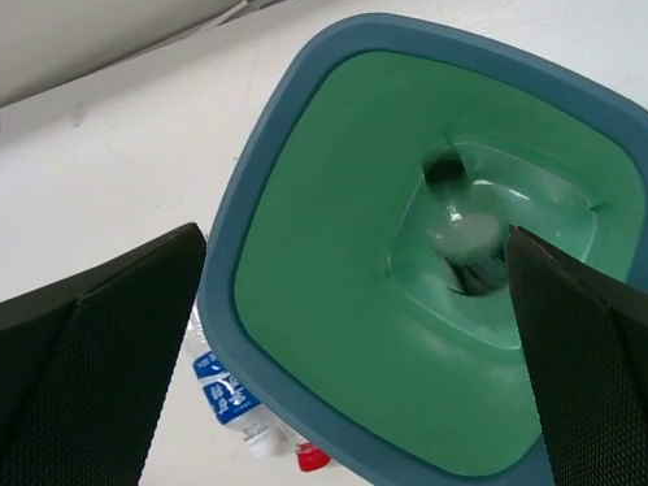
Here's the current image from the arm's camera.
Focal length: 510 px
Which way, and how far, should the hand shift sideways to be centered on the blue label @ (231,400)?
left: 5.2 inches
From where this photo was taken, how far away is the bottle @ (468,235)?
~18.7 inches
Which direction, left or right, aligns the end effector with the bottle @ (468,235)?
right
For the teal bin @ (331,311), what's the left/right correction for the gripper?
left: 0.9 inches
